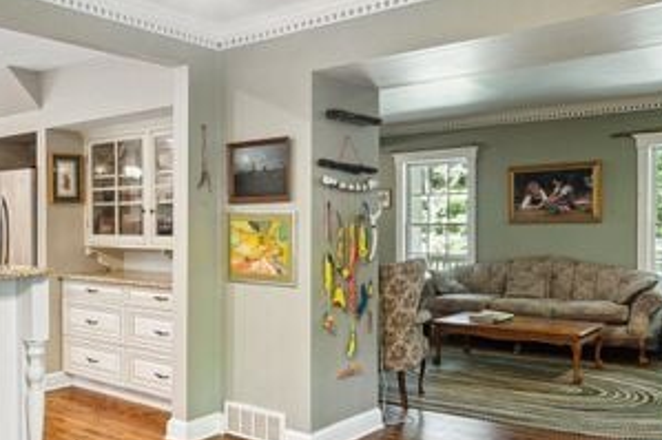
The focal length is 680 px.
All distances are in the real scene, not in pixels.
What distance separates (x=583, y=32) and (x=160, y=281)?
3.14 meters

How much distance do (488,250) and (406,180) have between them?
1.39m

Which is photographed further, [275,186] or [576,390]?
[576,390]

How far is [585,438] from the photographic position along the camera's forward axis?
14.9ft

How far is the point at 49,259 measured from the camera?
206 inches

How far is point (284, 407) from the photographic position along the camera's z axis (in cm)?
405

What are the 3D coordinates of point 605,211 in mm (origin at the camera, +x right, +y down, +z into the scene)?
(2816, -81, 7931)

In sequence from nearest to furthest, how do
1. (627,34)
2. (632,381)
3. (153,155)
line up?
(627,34), (153,155), (632,381)

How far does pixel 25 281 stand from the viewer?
296 centimetres

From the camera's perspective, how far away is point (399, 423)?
4.66m

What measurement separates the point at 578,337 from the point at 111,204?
405 centimetres

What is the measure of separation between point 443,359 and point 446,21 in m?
4.24

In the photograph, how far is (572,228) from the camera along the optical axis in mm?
8092

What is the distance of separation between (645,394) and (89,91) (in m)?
4.89

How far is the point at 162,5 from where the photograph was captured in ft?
12.4

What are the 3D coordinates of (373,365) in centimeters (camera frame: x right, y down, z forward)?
(25, 97, 460)

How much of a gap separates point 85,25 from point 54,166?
7.16 feet

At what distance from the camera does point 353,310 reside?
435cm

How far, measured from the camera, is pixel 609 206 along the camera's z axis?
26.0 ft

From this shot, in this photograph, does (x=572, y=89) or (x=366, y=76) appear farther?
(x=572, y=89)

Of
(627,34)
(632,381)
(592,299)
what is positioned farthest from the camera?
(592,299)

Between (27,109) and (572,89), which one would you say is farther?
(572,89)

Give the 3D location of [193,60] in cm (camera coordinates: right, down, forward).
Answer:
(-86, -99, 413)
